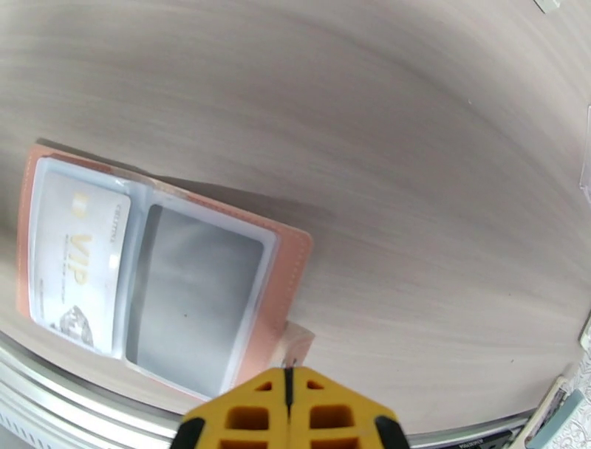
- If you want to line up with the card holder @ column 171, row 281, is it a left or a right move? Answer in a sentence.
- The side of the gripper that the card holder @ column 171, row 281 is on is the left.
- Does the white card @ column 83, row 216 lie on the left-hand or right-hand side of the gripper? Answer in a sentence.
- The side of the gripper that the white card @ column 83, row 216 is on is the left.
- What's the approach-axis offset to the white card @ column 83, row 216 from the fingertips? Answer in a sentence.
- Moving straight along its axis, the tool tip reaches the level of the white card @ column 83, row 216 after 5.5 cm.
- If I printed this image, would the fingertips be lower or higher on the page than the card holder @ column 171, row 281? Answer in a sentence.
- The fingertips are lower in the image.
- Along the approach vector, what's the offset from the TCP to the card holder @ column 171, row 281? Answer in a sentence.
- The approach-axis offset between the TCP and the card holder @ column 171, row 281 is 5.6 cm.
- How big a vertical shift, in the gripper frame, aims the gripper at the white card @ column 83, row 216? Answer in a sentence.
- Looking through the wrist camera, the vertical separation between the gripper's forward line and the white card @ column 83, row 216 is 3.4 cm up.
